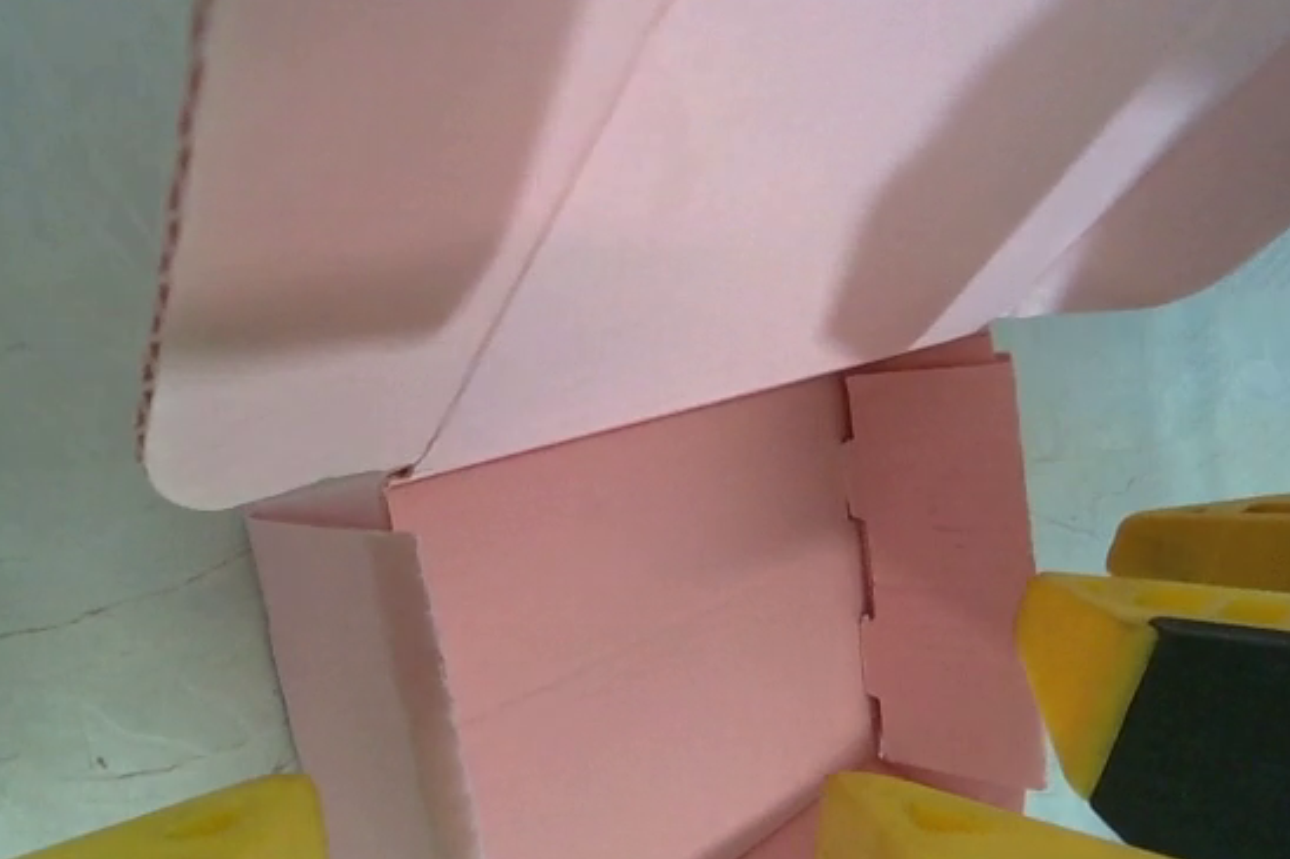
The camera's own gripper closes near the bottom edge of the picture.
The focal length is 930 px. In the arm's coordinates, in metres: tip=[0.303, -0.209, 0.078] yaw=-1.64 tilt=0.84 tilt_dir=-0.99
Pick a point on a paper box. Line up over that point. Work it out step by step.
Paper box: at (634, 474)
Spot straight below the gripper: (462, 784)
Offset right in the image ≈ 0.069 m
Offset up in the image ≈ 0.037 m
Image right, in the arm's axes = (cos(yaw), sin(yaw)) = (cos(-1.64), sin(-1.64)) = (-0.069, -0.998)
Image up, in the arm's axes = (-sin(yaw), cos(yaw)) = (0.998, -0.069)
Move = offset right × image right + offset up × image up = 0.069 × (-0.069, -0.998) + 0.037 × (0.998, -0.069) = (0.032, -0.071) m
New position = tip + move = (0.303, -0.209) + (0.032, -0.071) = (0.335, -0.280) m
Distance to move = √(0.032² + (-0.071)²) = 0.078 m
Lined up already (within 0.02 m)? 0.078 ≥ 0.02, so no
